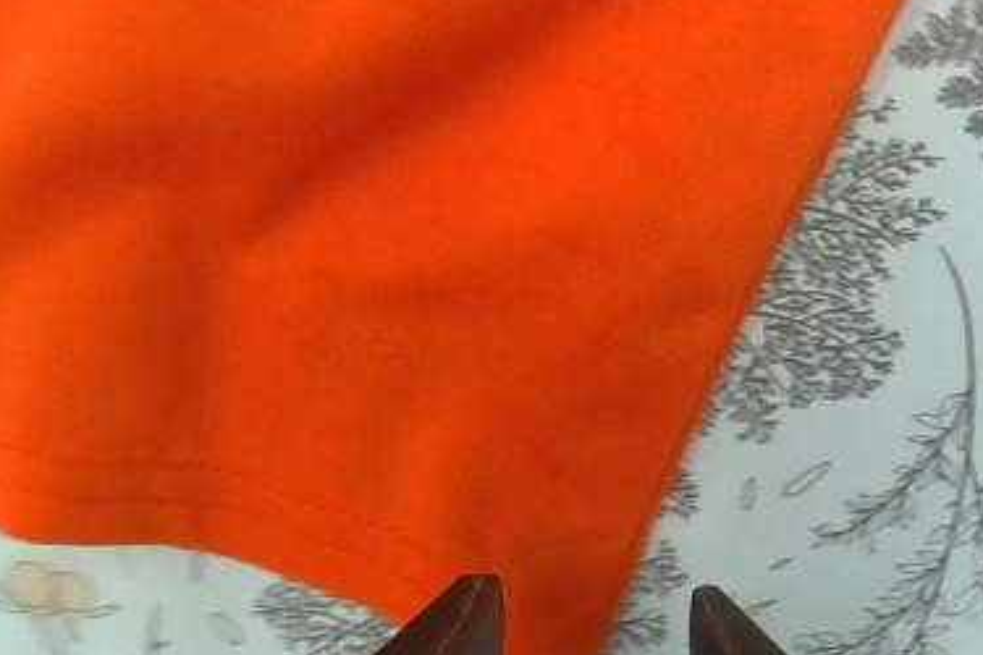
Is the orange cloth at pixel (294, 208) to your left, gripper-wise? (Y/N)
Y
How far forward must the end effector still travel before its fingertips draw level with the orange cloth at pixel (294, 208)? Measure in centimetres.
The orange cloth at pixel (294, 208): 5.0 centimetres.
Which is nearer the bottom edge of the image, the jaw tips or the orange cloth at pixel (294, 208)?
The jaw tips are closer to the bottom edge than the orange cloth at pixel (294, 208).
